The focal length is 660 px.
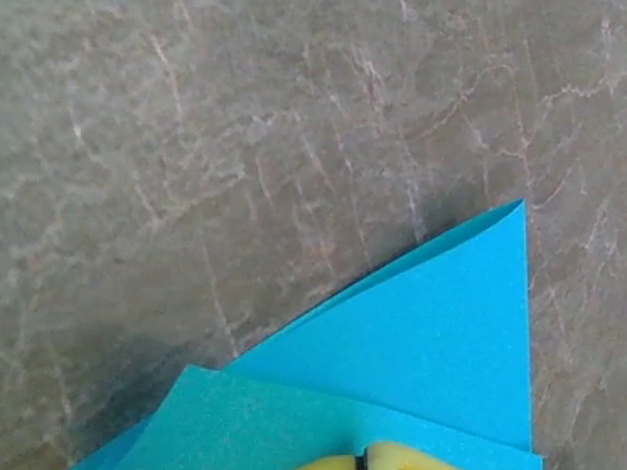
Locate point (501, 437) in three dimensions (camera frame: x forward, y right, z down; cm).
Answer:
(12.1, 3.5, 3.8)

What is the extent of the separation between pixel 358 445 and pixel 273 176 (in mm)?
40

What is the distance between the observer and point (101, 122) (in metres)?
0.06

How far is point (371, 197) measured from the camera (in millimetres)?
93

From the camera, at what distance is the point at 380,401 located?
0.10 meters

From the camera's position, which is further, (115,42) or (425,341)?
(425,341)

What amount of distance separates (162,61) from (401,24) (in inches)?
1.56

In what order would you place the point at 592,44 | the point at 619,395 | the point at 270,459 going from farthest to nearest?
the point at 619,395
the point at 592,44
the point at 270,459

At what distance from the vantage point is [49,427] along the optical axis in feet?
0.21

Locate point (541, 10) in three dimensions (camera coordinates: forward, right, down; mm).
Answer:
(122, 43, -42)

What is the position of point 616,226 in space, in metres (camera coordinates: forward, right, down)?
(0.163, 0.077, -0.002)

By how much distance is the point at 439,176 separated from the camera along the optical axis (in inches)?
4.11

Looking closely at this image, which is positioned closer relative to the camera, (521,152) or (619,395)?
(521,152)

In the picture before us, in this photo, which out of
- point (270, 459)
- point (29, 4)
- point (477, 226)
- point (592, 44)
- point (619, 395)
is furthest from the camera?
point (619, 395)

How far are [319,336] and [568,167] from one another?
0.260 feet

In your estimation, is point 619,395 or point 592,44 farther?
point 619,395

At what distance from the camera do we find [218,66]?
7.3 centimetres

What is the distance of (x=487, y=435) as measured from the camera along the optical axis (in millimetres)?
118

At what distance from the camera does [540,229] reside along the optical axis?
133mm

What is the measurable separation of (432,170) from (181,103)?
0.152 ft

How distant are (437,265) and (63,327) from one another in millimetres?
57

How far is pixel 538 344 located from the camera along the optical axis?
0.456ft

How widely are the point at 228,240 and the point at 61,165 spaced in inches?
0.82
